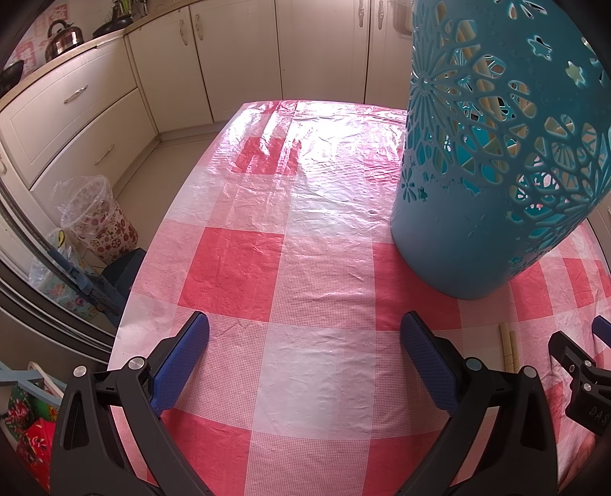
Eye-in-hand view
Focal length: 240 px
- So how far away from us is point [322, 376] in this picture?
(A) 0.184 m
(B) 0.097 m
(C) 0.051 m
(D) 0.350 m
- (B)
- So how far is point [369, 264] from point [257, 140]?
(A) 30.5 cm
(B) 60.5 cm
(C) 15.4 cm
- (C)
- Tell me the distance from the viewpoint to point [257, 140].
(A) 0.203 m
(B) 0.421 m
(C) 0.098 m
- (A)
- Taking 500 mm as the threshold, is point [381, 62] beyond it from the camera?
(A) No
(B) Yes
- (B)
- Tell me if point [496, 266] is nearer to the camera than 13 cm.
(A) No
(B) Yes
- (B)
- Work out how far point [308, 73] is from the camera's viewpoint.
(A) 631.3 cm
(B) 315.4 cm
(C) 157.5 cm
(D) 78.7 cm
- (D)
